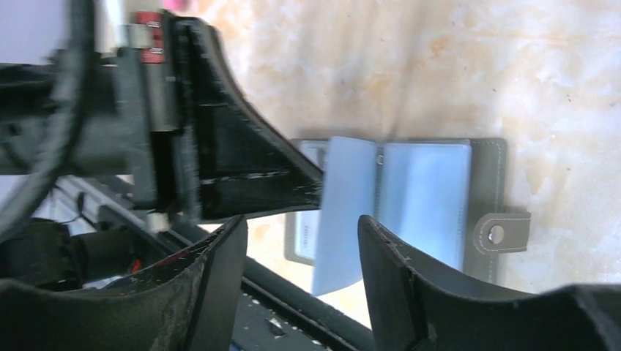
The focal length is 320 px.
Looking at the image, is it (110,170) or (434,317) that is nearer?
(434,317)

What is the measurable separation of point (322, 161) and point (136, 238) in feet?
1.032

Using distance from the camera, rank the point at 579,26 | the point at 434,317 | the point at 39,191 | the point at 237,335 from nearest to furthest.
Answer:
the point at 434,317 → the point at 39,191 → the point at 579,26 → the point at 237,335

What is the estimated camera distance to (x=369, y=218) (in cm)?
13.6

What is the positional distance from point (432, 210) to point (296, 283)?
0.141m

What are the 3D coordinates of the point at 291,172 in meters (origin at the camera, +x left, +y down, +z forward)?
(0.011, -0.003, 0.178)

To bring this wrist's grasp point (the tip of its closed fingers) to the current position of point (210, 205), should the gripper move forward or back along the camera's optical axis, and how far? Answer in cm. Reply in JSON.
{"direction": "forward", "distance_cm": 2.2}

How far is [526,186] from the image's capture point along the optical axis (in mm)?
181

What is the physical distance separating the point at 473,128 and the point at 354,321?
16.8 cm

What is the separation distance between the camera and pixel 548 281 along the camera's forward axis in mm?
176

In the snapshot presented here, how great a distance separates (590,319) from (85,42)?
0.178 metres

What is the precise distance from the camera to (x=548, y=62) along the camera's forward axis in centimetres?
17.4

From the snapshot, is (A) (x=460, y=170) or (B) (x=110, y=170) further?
(A) (x=460, y=170)

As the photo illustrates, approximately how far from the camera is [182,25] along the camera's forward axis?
0.449 ft

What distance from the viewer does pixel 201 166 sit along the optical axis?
6.33 inches

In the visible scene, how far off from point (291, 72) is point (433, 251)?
184mm

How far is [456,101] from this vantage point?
201mm

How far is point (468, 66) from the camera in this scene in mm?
197

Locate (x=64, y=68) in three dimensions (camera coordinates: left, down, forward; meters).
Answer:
(0.111, -0.049, 0.140)

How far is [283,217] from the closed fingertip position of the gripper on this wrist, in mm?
139

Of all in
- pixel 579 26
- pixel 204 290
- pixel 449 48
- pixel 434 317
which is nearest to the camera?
pixel 434 317

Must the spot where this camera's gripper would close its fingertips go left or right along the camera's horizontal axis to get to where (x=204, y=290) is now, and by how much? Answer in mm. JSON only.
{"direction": "left", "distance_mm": 25}

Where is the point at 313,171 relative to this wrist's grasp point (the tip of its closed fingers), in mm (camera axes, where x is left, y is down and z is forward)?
(-6, -24, 31)

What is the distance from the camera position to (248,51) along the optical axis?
304 mm

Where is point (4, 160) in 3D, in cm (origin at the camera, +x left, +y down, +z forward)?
(14.3, -0.8, 14.6)

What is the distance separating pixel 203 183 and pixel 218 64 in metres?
0.059

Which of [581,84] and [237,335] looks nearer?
[581,84]
